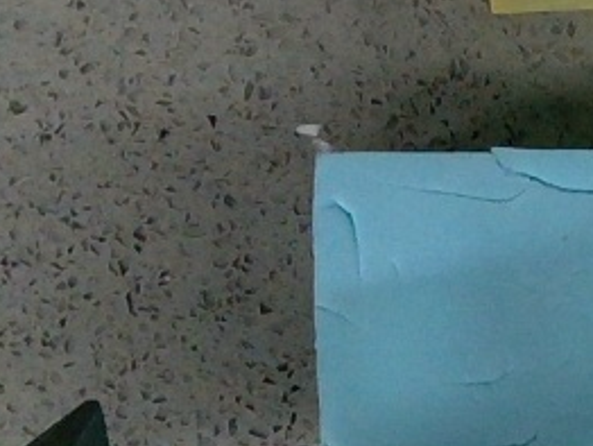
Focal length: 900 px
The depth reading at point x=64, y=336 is 188 mm.
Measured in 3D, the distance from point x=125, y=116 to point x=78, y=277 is 34 mm.
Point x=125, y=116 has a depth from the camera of 186 mm.
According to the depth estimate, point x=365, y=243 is 120 mm from the camera.
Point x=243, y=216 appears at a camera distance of 182 mm.
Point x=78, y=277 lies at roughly 187 mm from the camera.
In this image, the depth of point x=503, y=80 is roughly 173 mm.
